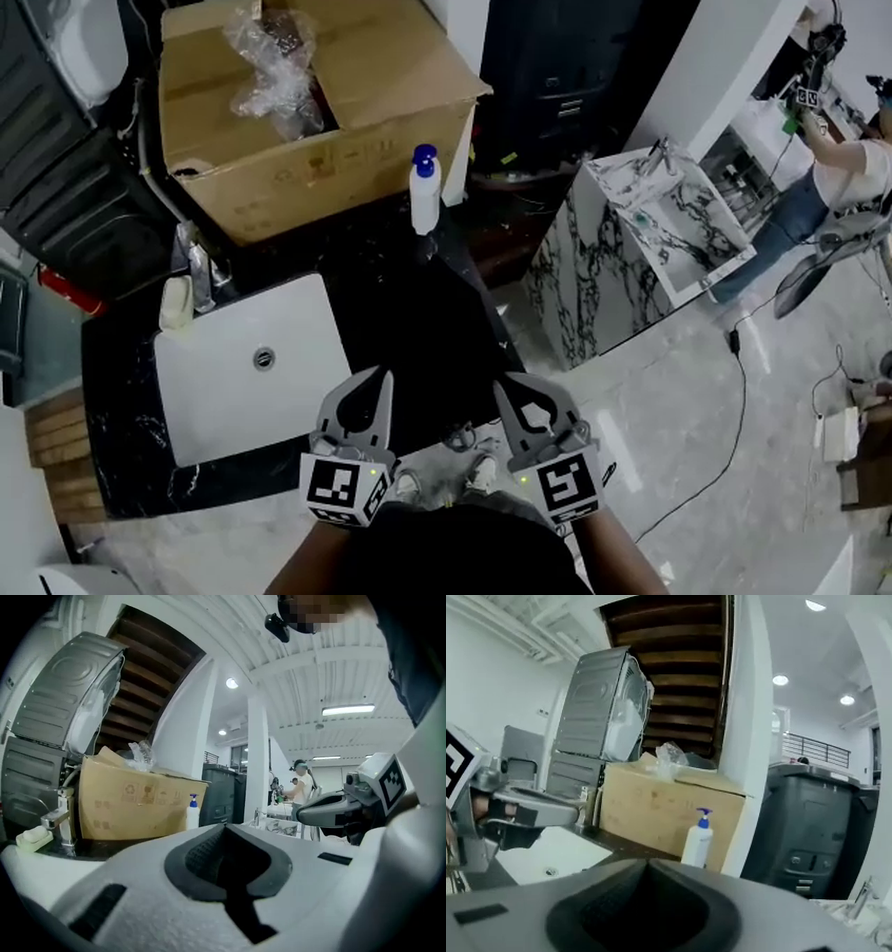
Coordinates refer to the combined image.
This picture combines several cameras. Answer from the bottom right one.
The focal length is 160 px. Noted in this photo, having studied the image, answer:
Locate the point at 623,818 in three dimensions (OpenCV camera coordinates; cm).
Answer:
(-17.3, 17.4, 58.1)

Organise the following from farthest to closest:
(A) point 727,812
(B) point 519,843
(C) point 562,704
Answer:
1. (C) point 562,704
2. (A) point 727,812
3. (B) point 519,843

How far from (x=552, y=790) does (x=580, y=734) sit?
484 mm

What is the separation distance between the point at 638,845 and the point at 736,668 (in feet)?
6.919

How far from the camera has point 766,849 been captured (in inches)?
30.54

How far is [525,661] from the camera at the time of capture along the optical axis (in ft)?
4.890

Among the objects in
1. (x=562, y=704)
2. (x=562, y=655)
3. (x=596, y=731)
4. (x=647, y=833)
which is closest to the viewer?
(x=647, y=833)

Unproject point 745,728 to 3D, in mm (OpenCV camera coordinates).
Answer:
(437, -252, 859)

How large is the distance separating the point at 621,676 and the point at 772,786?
46.21 inches

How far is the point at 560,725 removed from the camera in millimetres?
1027

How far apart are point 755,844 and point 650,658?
6.777ft

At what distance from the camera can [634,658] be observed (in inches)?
41.41

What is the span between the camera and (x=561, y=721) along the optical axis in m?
1.029

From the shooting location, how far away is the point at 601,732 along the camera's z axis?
3.075 feet

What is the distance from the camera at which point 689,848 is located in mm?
422

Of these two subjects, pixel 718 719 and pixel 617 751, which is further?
pixel 718 719

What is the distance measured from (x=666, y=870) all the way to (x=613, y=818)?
567 mm

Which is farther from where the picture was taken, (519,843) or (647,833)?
(647,833)

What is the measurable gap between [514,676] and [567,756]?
1.929m

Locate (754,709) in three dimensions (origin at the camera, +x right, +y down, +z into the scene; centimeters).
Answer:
(41.8, -30.7, 71.4)

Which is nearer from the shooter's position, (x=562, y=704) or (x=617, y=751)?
(x=617, y=751)

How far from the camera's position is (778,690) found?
2.347m

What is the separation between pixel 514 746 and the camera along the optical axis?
5.052 ft
